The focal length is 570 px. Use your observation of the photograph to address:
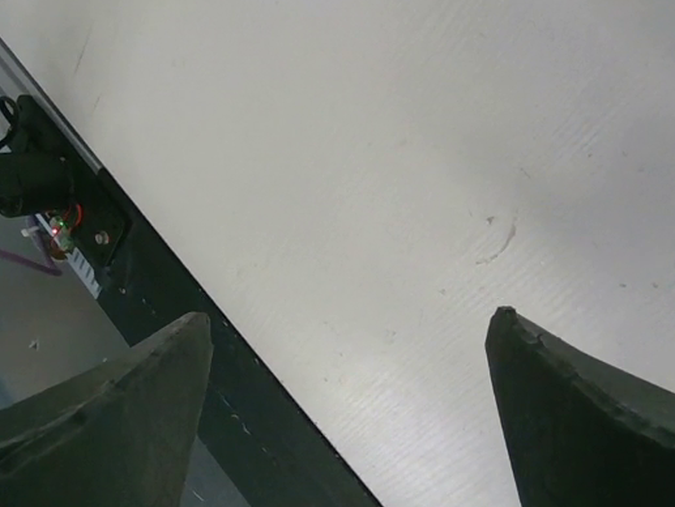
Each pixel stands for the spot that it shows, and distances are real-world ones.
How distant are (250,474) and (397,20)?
16.38 inches

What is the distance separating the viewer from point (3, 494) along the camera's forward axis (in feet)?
0.203

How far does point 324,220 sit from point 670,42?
24.5 cm

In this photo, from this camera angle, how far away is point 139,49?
19.45 inches

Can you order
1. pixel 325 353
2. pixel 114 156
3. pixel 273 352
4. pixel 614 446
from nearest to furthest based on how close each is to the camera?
pixel 614 446, pixel 325 353, pixel 273 352, pixel 114 156

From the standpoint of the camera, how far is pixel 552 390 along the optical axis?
10.0 centimetres

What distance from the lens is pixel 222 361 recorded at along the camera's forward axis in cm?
52.0

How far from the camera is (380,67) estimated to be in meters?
0.374

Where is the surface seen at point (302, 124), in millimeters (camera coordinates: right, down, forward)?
(-26, -95, 417)

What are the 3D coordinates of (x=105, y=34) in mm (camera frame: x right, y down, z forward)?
(-210, -198, 514)

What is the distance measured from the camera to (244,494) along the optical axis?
21.35 inches

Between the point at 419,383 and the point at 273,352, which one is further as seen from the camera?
the point at 273,352

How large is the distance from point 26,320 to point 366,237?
1.668 feet

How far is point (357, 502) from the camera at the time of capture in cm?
46.6

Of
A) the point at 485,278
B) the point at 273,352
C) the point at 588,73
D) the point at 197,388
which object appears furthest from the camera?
the point at 273,352

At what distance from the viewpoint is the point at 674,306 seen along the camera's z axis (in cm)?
30.7

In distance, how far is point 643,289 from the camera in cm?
31.4

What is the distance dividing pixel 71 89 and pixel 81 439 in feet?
1.837

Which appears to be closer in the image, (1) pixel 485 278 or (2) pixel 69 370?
(1) pixel 485 278

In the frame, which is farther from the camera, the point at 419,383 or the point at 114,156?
the point at 114,156

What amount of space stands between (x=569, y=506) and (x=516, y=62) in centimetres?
28.7

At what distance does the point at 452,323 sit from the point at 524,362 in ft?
0.890

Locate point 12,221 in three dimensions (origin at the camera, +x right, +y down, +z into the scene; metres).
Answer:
(-0.374, -0.037, 0.656)
